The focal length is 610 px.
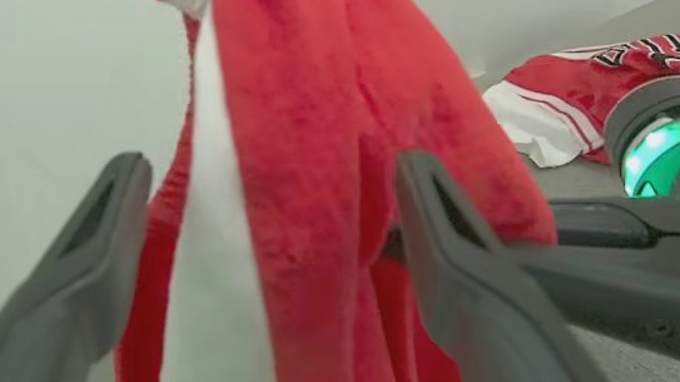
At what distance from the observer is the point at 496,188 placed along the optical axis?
0.154m

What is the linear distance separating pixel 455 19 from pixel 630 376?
735mm

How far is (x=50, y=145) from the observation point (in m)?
0.642

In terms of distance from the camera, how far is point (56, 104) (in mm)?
624

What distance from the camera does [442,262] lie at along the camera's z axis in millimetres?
85

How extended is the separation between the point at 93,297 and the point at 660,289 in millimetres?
146

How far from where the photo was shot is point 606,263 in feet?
0.565

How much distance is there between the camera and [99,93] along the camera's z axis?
2.139 ft

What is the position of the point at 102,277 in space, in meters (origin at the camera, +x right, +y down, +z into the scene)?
(-0.032, 0.012, 0.081)

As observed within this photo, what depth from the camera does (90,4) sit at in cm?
59.3

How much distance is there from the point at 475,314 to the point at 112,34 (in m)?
0.636

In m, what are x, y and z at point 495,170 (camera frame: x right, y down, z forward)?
(0.036, -0.005, 0.151)

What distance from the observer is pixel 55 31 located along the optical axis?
58.1 cm

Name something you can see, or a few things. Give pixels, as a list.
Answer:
- red jersey (620,80)

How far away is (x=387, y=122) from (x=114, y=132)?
0.635 m
